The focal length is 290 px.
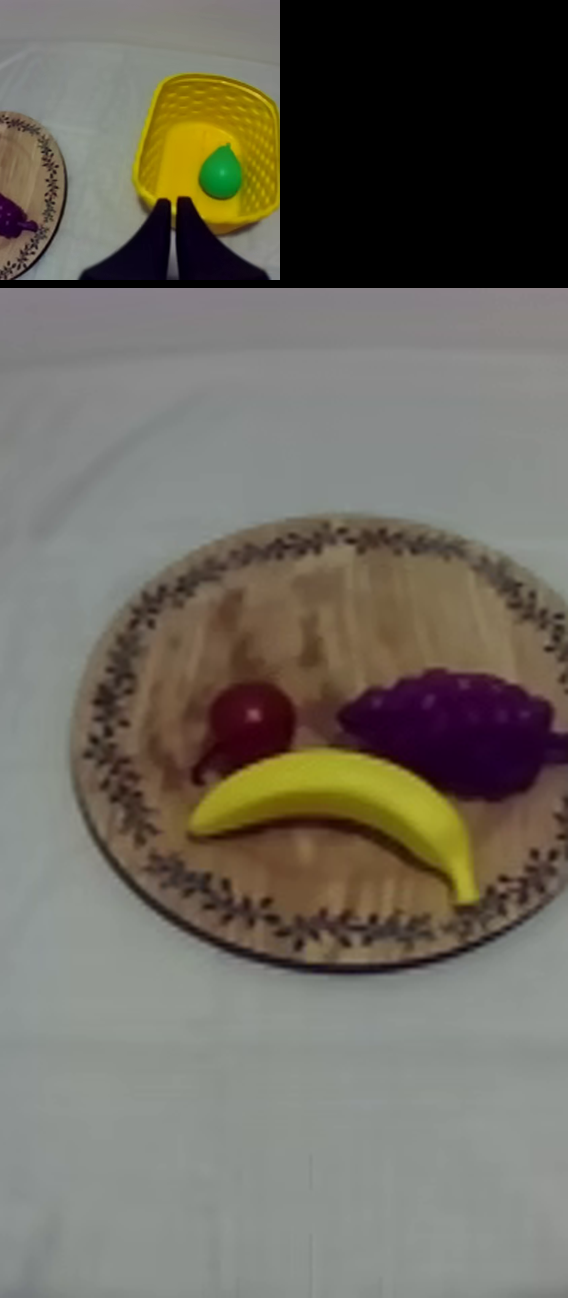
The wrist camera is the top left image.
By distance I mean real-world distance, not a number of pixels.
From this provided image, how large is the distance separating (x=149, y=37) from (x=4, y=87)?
316 mm

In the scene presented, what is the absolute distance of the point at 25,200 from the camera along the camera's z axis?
16.01 inches

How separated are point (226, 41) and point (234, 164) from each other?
11.78 inches

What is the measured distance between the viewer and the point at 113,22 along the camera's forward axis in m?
0.56

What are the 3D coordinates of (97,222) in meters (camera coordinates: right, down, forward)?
(-0.062, 0.115, 0.394)

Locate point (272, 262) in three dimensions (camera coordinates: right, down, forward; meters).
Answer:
(0.182, 0.175, 0.351)

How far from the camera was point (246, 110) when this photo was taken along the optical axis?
1.380 feet

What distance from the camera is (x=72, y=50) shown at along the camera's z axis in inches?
22.93

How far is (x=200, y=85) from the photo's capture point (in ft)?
1.36

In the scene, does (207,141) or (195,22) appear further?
(195,22)

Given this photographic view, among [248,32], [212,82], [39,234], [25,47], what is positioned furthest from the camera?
[25,47]

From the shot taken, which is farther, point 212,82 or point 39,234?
point 212,82

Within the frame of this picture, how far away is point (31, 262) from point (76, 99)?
0.946 ft

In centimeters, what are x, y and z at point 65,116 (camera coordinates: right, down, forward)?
(-13.1, -4.0, 49.2)

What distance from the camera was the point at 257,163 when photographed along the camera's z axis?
0.39m

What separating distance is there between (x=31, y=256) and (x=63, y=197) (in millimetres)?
98

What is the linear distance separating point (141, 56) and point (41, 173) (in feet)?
0.99

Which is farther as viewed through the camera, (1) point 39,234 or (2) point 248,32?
(2) point 248,32

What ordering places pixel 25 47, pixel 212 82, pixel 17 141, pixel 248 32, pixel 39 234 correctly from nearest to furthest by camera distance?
pixel 39 234, pixel 212 82, pixel 17 141, pixel 248 32, pixel 25 47

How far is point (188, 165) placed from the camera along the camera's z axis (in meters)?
0.44

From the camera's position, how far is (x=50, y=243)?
0.37 meters

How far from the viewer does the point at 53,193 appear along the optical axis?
403mm

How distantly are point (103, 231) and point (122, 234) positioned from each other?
0.090 ft
